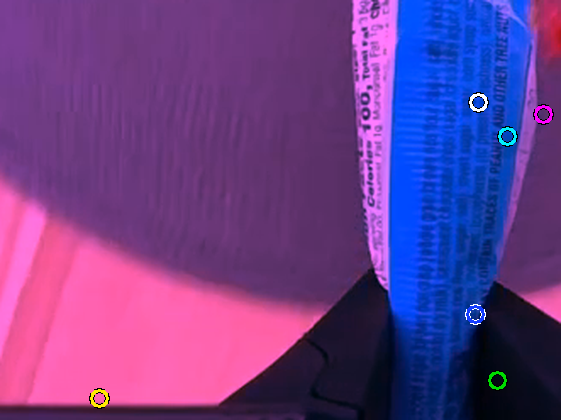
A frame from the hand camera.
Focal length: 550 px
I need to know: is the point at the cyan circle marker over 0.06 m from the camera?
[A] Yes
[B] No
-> A
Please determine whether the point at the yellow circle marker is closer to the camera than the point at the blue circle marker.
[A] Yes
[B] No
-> B
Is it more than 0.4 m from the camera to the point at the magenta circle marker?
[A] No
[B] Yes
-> A
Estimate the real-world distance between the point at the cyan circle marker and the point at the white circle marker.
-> 0.007 m.
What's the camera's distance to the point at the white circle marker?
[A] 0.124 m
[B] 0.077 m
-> B
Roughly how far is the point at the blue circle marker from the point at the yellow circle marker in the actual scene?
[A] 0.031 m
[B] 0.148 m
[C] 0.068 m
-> B
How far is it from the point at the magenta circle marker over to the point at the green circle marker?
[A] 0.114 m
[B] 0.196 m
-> A
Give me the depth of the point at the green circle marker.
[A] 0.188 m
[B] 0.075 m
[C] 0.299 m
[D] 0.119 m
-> B
